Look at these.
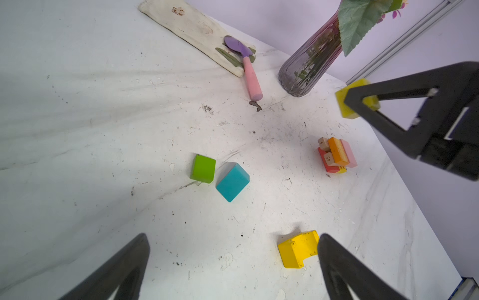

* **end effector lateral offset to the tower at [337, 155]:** 8.8 inches right
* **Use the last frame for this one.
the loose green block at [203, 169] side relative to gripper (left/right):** Left
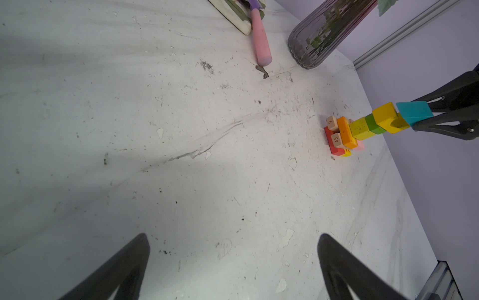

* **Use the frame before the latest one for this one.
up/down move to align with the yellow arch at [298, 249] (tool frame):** 5.2 inches down
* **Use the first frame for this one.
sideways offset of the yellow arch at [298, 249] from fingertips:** 3.5 inches right
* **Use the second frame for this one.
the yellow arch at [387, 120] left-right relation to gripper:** Right
